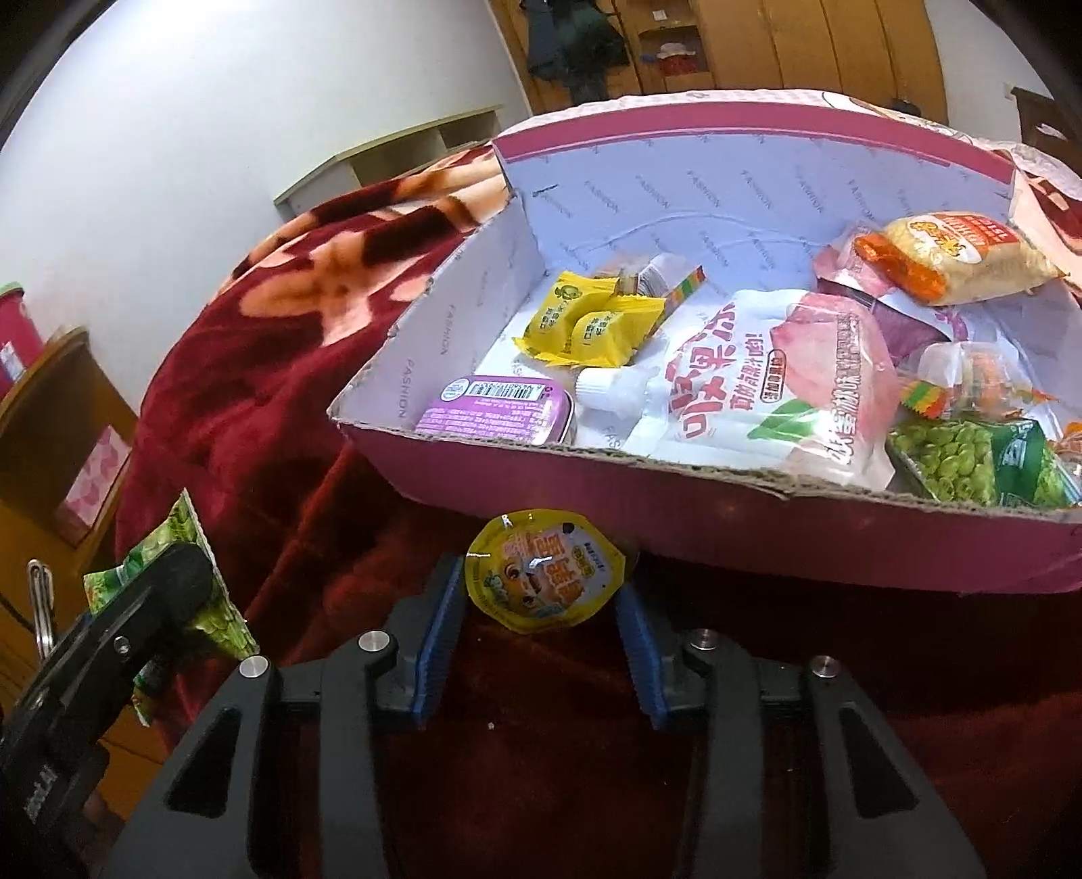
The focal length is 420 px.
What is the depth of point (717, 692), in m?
0.06
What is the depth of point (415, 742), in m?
0.10
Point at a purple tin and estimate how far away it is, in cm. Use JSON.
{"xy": [494, 406], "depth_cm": 14.4}
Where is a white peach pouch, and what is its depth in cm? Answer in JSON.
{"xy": [763, 386], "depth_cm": 9.3}
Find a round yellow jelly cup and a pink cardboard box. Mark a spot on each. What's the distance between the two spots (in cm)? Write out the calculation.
Round yellow jelly cup: at (541, 571), depth ≈ 10.6 cm
Pink cardboard box: at (676, 527), depth ≈ 8.6 cm
Difference in the image plane ≈ 3.3 cm
Depth difference = 10.6 - 8.6 = 2.0 cm
Straight-line distance = √(difference in the image plane² + depth difference²) = √(3.3² + 2.0²) = 3.9 cm
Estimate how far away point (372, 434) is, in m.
0.11
